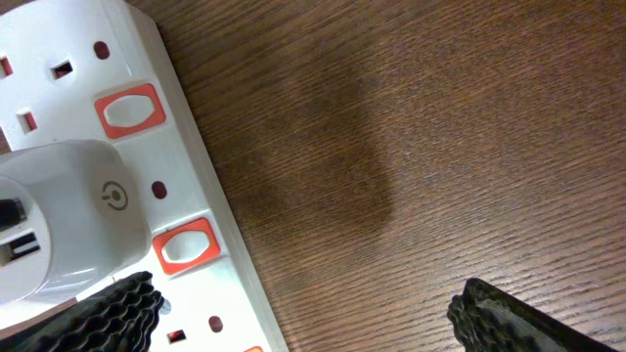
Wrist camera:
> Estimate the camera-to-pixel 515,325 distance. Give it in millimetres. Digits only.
69
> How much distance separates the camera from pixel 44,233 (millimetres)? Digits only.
85
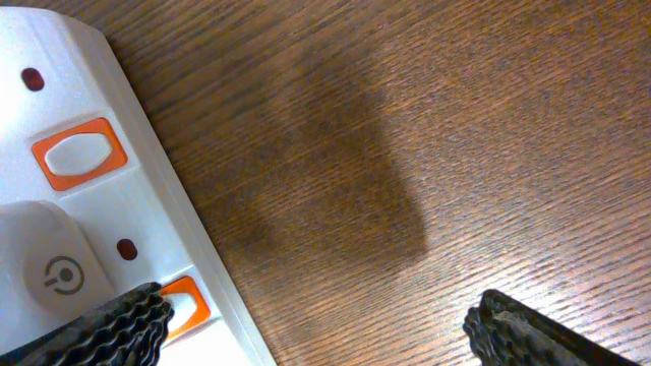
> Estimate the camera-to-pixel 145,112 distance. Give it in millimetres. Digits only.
117
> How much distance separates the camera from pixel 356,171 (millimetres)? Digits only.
116
